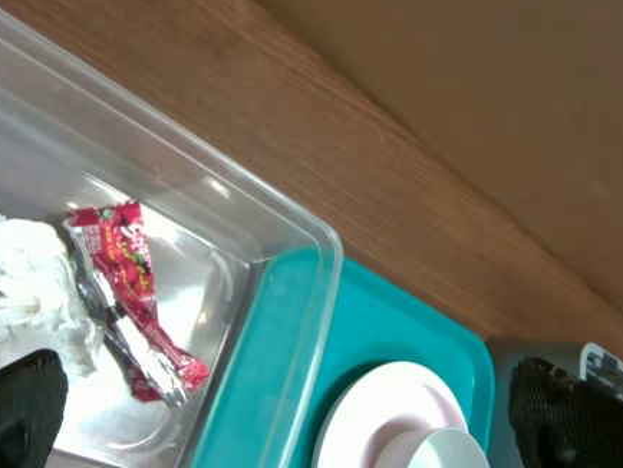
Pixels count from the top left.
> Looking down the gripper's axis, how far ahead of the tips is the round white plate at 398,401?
23.3 cm
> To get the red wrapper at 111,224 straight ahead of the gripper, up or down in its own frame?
Down
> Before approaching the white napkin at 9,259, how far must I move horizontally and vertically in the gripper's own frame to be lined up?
Left 16.2 cm, down 7.1 cm
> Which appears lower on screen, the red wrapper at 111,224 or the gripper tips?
The gripper tips
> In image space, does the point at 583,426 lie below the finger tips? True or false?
True
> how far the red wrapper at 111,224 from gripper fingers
23.1 cm
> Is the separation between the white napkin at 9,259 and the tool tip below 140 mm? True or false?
False
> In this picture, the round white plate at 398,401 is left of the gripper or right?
Right
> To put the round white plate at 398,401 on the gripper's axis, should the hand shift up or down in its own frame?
Down
